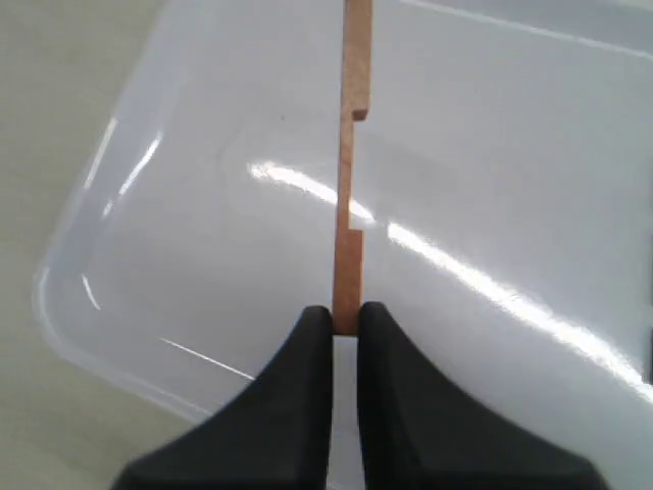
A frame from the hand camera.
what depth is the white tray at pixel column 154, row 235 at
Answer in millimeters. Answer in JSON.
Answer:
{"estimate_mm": 196}
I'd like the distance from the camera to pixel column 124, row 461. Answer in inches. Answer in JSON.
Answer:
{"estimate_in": 7.1}
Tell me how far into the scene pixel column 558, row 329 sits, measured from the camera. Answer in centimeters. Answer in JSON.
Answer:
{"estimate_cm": 16.6}
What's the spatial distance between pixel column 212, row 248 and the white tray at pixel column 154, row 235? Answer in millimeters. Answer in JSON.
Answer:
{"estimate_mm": 24}
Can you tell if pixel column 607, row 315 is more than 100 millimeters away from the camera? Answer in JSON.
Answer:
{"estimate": true}
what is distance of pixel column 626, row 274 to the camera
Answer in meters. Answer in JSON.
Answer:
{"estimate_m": 0.166}
